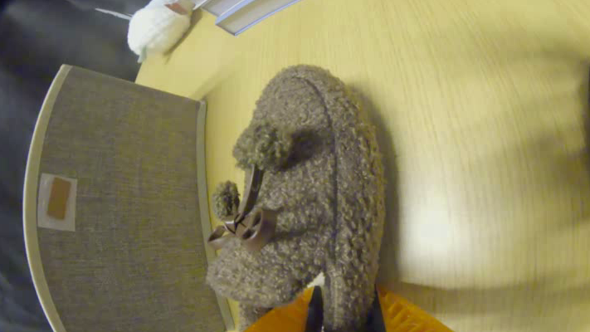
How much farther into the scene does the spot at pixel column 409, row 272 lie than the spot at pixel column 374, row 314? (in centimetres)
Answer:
Around 3.4cm
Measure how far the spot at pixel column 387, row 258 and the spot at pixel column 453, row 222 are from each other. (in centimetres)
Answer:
Around 4.6cm
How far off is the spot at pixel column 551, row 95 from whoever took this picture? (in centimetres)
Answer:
Around 10.3cm
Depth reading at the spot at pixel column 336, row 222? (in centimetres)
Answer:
Around 11.2cm
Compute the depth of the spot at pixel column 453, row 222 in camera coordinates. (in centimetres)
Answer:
Around 12.8cm
